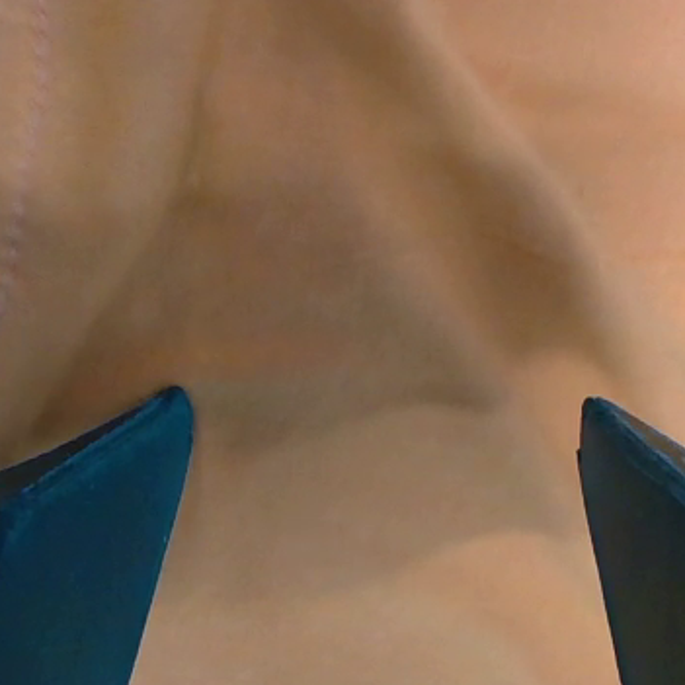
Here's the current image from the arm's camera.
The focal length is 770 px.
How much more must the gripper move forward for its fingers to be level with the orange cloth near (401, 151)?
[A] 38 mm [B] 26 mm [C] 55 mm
A

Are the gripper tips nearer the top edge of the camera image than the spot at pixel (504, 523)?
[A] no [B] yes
B

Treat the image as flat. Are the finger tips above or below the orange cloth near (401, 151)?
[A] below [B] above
A

